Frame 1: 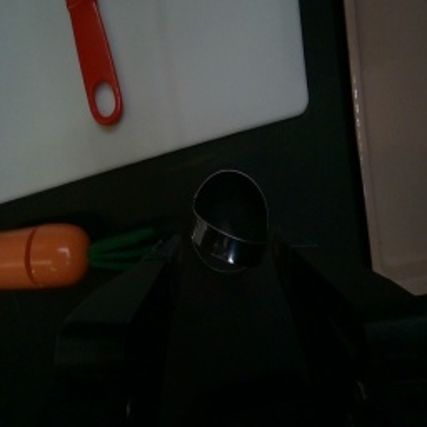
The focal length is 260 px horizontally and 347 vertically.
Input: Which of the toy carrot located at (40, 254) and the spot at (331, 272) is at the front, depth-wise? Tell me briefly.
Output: Pretty sure it's the spot at (331, 272).
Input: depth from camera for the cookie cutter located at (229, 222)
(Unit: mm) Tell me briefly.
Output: About 209 mm from the camera.
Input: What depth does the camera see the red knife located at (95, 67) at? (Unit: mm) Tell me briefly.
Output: Close to 190 mm.
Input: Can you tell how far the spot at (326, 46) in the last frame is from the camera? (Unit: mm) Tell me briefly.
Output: The depth is 193 mm.
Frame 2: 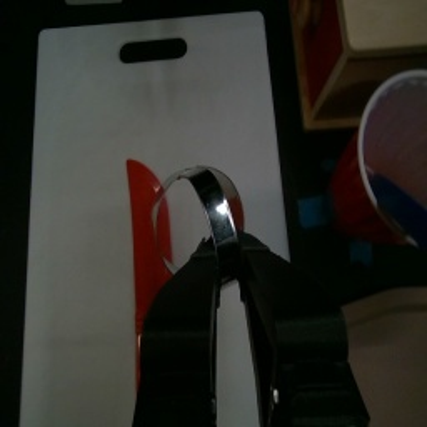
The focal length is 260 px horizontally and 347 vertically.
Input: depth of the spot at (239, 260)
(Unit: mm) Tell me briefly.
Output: Approximately 114 mm.
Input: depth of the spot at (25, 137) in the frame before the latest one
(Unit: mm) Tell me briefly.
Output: It's roughly 198 mm from the lens.
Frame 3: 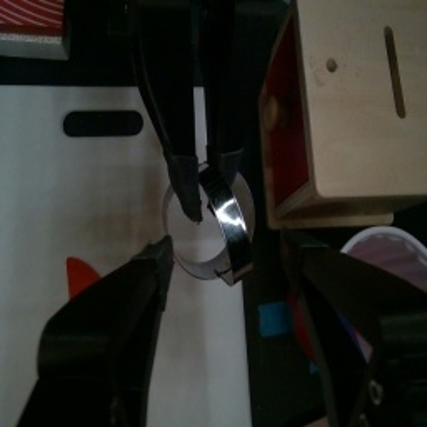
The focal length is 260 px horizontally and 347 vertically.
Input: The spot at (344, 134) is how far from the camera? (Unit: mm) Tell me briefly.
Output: Around 188 mm.
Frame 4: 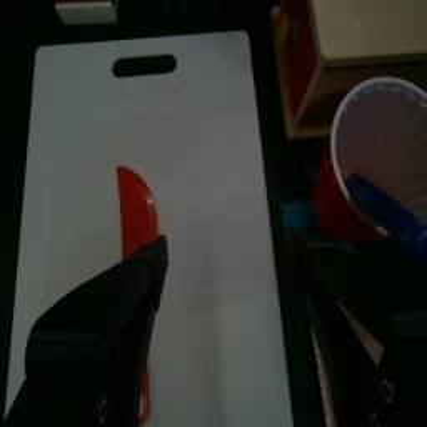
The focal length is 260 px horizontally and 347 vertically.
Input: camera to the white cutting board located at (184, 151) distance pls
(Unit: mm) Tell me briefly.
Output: Around 303 mm.
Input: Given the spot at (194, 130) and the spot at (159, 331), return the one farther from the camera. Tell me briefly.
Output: Looks like the spot at (194, 130).
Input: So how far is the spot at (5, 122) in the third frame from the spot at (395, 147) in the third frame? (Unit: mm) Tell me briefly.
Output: Looks like 348 mm.
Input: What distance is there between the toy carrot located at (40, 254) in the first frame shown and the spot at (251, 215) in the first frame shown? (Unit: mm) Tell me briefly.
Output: approx 155 mm
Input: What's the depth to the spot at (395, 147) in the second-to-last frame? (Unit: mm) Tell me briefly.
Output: 193 mm or so.
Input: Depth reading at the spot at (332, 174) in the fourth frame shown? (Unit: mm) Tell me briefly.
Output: 200 mm from the camera.
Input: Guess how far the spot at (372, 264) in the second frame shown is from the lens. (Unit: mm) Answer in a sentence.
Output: The spot at (372, 264) in the second frame shown sits about 270 mm away.
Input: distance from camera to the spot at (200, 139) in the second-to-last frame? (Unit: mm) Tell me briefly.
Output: Close to 285 mm.
